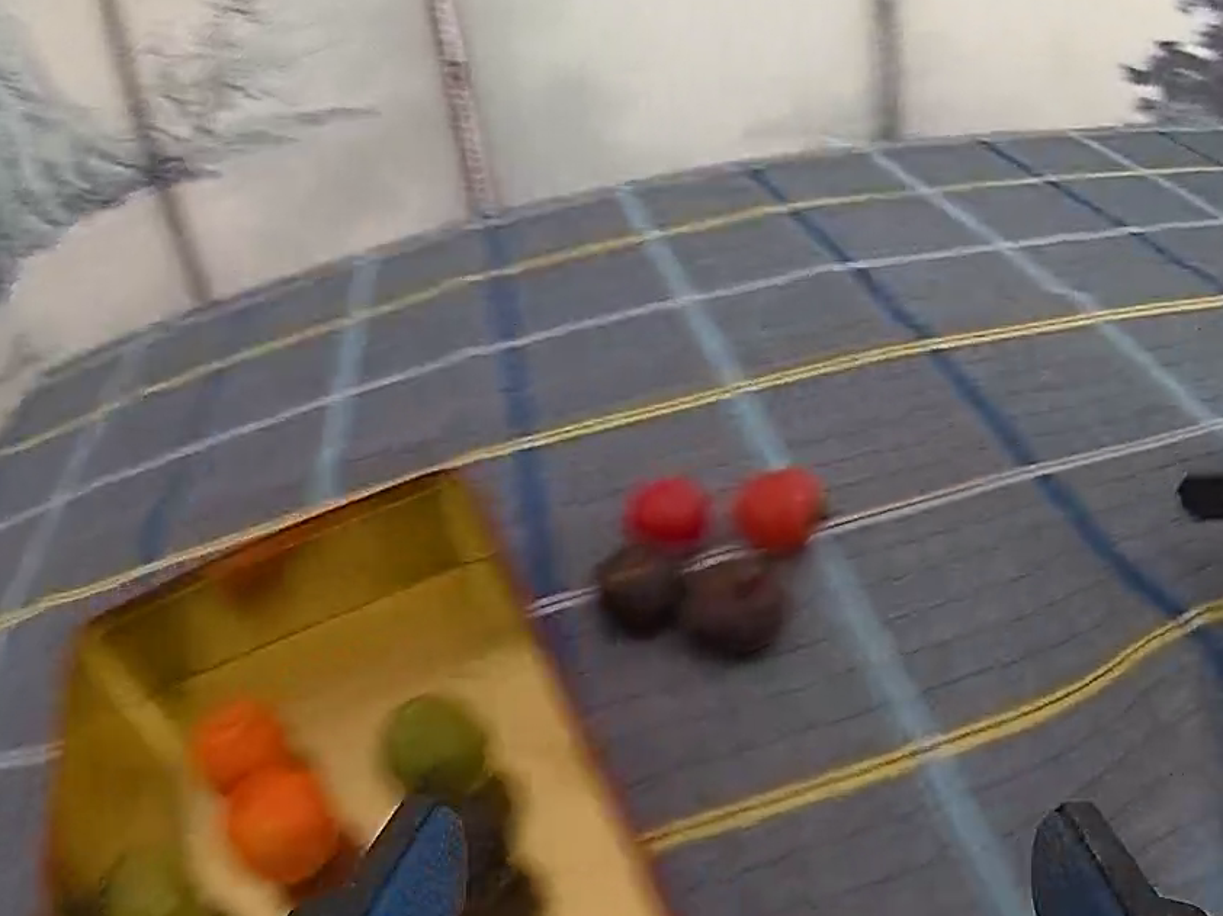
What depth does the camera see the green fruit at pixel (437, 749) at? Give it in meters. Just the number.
0.250
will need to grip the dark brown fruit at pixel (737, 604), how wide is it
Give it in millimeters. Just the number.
35
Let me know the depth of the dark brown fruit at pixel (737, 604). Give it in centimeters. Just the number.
29.9
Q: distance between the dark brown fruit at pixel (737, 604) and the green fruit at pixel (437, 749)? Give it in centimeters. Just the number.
10.9
